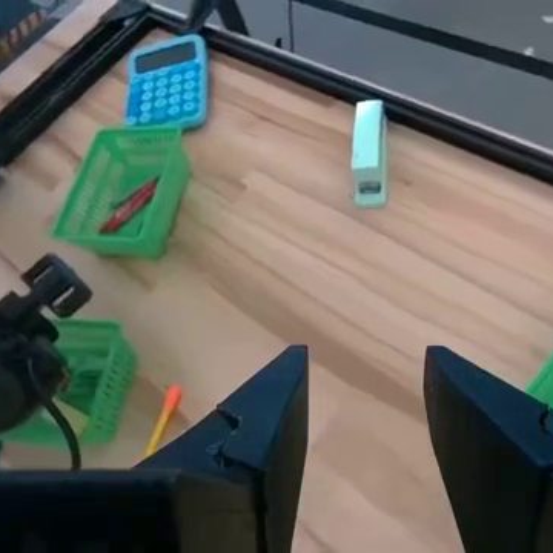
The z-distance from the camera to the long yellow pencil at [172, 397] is 0.467 meters.
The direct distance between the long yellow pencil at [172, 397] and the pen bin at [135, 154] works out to 0.308 meters.
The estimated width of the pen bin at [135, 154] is 0.123 meters.
